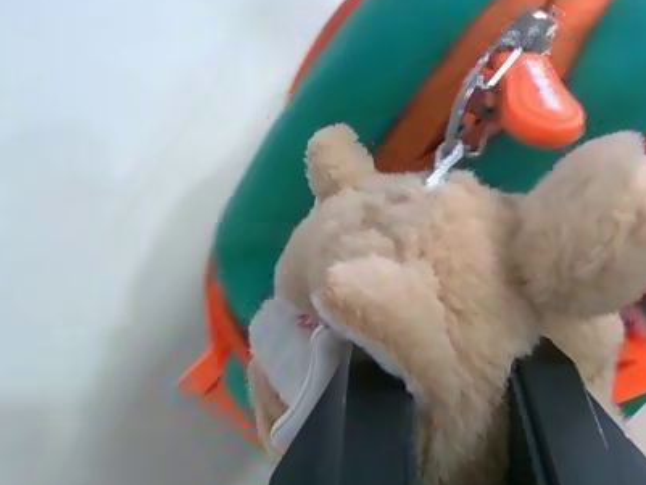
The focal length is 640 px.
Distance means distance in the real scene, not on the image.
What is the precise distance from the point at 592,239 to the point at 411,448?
35mm

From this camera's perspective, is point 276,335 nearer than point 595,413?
No

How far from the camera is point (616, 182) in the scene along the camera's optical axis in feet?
0.245

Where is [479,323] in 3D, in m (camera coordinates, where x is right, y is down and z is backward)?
(0.019, 0.010, -0.075)

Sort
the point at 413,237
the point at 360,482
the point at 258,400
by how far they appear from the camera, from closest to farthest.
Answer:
the point at 360,482 → the point at 413,237 → the point at 258,400

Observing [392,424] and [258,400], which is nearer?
[392,424]

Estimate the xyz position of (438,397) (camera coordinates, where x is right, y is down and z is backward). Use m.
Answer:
(0.013, 0.018, -0.071)

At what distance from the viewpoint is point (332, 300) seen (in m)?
0.076

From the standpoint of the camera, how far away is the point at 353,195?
10.0 cm

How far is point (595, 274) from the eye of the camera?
7.7cm

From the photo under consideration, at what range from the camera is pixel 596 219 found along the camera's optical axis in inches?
2.98

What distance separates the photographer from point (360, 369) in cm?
7.1

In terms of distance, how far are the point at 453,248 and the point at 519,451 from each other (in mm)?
27

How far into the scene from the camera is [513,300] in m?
0.080

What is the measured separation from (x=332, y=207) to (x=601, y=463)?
0.056 m

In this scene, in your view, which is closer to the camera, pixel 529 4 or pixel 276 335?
pixel 276 335

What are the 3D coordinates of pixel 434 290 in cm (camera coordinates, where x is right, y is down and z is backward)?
(1.4, 0.6, -7.6)

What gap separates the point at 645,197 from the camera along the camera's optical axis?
2.89 inches

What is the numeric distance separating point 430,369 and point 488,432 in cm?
1.0

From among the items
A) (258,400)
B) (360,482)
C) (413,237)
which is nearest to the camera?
(360,482)

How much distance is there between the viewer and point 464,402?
7.1 cm
